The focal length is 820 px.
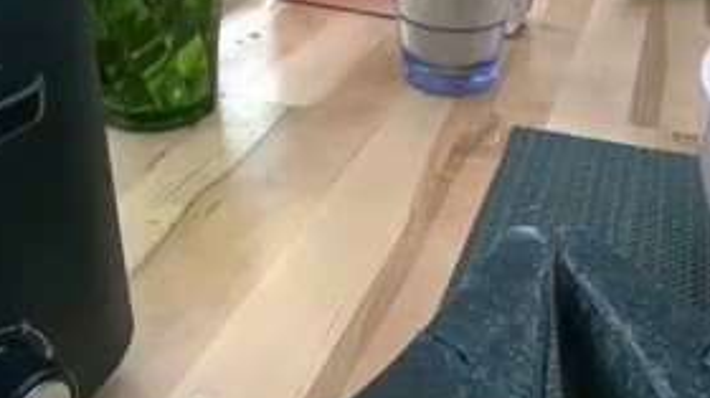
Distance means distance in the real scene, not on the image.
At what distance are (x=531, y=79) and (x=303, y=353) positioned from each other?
10.52 inches

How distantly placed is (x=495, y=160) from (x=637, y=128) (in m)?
0.094

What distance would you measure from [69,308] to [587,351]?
209 mm

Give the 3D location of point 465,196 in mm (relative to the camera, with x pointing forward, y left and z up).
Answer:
(398, -55, 2)

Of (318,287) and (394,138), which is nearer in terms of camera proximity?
(318,287)

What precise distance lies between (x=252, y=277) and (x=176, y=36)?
148mm

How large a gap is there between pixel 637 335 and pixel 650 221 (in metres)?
0.322

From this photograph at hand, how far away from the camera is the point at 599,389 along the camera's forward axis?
0.080 m

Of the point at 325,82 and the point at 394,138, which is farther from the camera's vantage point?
the point at 325,82

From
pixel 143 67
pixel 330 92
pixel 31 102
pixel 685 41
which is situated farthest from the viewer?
pixel 685 41

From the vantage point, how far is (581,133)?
17.66 inches

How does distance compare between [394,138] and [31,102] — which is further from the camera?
[394,138]

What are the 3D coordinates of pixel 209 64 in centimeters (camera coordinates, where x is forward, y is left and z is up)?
(46.1, 7.8, 7.5)

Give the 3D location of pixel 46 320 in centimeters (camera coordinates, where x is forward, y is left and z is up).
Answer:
(25.6, 8.7, -3.4)

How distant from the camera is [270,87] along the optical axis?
500mm

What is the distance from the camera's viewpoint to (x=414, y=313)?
33.0 centimetres

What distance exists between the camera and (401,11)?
47.7cm

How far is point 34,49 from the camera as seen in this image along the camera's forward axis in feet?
0.711

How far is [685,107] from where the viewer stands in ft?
1.553

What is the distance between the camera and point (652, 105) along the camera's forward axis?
0.474 m

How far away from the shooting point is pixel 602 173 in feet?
1.340

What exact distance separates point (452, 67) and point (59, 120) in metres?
0.281

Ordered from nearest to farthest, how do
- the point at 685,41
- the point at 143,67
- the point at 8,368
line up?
the point at 8,368, the point at 143,67, the point at 685,41
